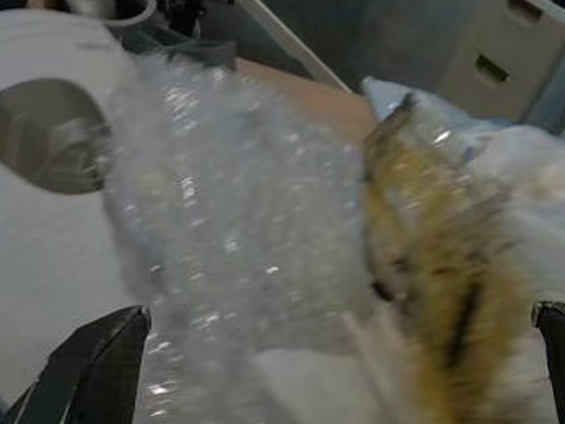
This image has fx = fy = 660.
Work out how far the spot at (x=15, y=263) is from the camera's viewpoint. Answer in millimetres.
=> 140 millimetres
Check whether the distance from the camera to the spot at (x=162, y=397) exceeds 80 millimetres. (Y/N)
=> Y
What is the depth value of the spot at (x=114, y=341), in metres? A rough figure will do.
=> 0.09 metres
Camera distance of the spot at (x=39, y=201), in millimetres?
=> 152 millimetres
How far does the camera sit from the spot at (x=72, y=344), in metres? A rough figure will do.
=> 0.09 metres
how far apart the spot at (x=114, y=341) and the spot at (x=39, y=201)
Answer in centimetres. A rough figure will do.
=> 7 centimetres
